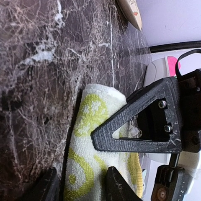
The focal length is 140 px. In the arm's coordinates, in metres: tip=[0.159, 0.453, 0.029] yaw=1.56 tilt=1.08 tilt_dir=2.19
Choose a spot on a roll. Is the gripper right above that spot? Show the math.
Roll: pixel (80, 145)
Going straight down, the gripper lands at: (81, 173)
Offset right in the image ≈ 0.004 m
Offset up in the image ≈ 0.021 m
Image right, in the arm's axes = (cos(yaw), sin(yaw)) = (cos(1.56), sin(1.56)) = (0.011, 1.000)
Image up, in the arm's axes = (-sin(yaw), cos(yaw)) = (-1.000, 0.011)
Move = offset right * image right + offset up * image up = 0.004 * (0.011, 1.000) + 0.021 * (-1.000, 0.011) = (-0.021, 0.004) m
Goal = tip + move = (0.159, 0.453) + (-0.021, 0.004) = (0.138, 0.457) m
Length of the move = sqrt((-0.021)^2 + 0.004^2) = 0.021 m
Lined up (within 0.02 m)? 0.021 >= 0.02, so no
